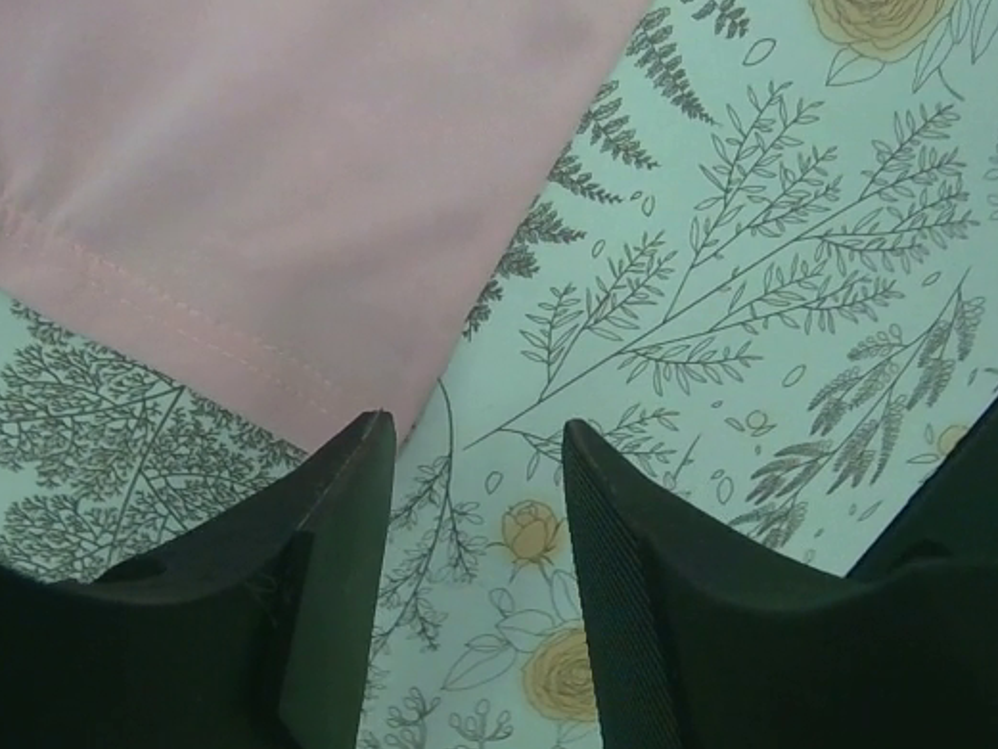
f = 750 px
**Question:** Pick whichever of the pink cloth at x=240, y=121 and the floral cloth at x=820, y=217 is closer to the fingertips. Format: JSON
**Answer:** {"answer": "pink cloth"}

